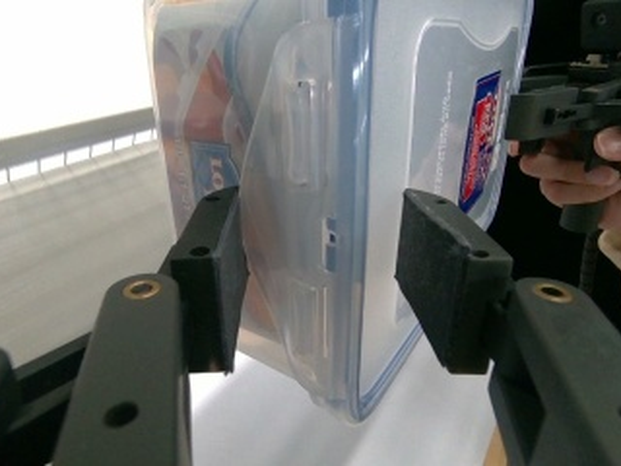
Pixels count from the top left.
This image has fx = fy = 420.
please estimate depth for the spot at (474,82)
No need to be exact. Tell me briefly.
I'd say 20 cm.
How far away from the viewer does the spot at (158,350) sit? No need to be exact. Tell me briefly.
Maybe 6 cm.
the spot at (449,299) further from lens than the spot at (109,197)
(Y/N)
N
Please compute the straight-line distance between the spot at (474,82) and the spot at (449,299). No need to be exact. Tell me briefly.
roughly 14 cm
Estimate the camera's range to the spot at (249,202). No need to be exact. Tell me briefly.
It's 13 cm away.
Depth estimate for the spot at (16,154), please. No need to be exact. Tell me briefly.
The depth is 37 cm.
